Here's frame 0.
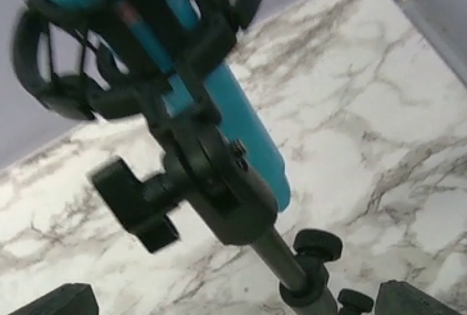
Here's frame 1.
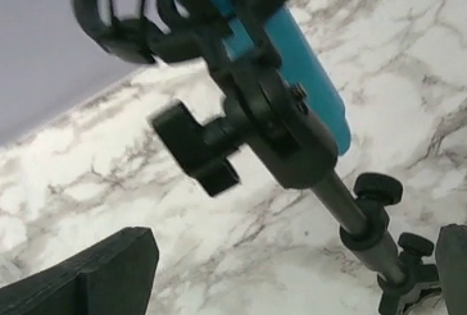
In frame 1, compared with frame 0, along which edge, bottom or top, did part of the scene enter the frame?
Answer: bottom
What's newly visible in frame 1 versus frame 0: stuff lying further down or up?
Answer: down
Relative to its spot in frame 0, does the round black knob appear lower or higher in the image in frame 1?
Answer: higher
